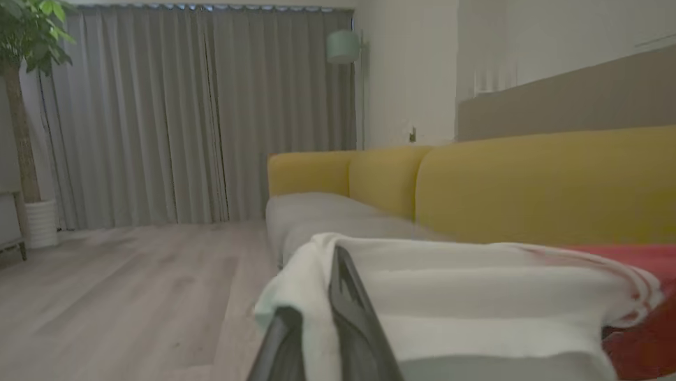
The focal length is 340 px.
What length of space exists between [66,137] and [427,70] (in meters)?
3.197

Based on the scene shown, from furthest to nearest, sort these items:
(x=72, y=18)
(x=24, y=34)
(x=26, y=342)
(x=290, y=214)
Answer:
(x=72, y=18) → (x=24, y=34) → (x=290, y=214) → (x=26, y=342)

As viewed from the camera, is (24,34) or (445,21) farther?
(24,34)

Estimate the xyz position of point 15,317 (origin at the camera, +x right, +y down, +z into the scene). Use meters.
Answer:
(-1.381, 0.535, 1.294)

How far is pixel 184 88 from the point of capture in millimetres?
3246

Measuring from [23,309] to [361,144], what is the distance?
284.7 cm

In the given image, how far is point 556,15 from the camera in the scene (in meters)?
1.520

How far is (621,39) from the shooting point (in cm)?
124.5

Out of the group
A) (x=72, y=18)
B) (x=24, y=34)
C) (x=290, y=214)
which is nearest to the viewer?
(x=290, y=214)

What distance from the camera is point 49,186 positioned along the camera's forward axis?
3.027m

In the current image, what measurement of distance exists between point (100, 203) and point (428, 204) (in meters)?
3.168

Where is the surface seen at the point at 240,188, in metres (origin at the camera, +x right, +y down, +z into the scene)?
(-0.984, -0.019, 3.426)

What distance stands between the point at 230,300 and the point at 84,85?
281.8cm

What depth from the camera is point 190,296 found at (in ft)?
4.993

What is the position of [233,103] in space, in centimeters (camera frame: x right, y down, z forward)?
(-100.9, -83.7, 335.0)

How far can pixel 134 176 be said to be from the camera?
3215 mm

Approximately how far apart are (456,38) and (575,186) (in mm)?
1261

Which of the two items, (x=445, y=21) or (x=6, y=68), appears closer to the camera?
(x=445, y=21)

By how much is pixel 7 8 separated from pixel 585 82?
123.96 inches

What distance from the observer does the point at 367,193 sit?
7.222 feet

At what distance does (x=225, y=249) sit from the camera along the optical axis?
234.0 centimetres

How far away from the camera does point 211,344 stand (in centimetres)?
111.4

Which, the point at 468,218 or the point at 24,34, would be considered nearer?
the point at 468,218
